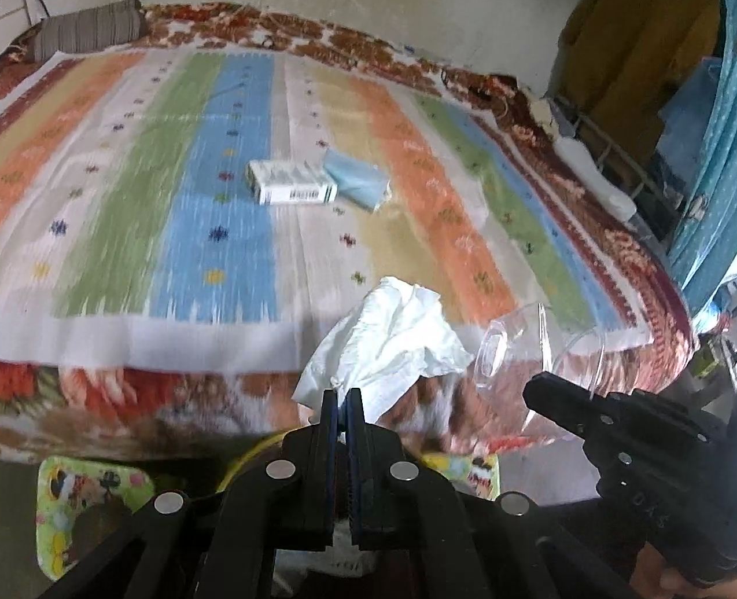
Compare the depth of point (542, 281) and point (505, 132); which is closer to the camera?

point (542, 281)

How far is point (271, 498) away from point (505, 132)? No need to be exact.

119 centimetres

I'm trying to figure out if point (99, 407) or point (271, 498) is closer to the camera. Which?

point (271, 498)

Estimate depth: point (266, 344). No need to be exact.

29 centimetres

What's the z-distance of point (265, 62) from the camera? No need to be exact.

70 centimetres

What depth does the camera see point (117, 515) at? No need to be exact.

34 centimetres

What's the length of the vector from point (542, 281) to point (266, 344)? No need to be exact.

43 centimetres

